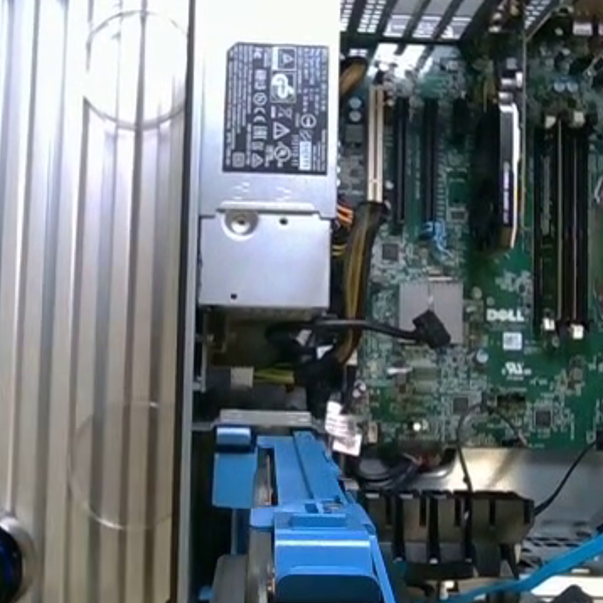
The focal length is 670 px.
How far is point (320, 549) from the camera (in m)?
0.112
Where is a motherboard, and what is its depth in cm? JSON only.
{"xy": [600, 290], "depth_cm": 46.8}
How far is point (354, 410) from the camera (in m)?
0.464
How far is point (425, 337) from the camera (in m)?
0.398
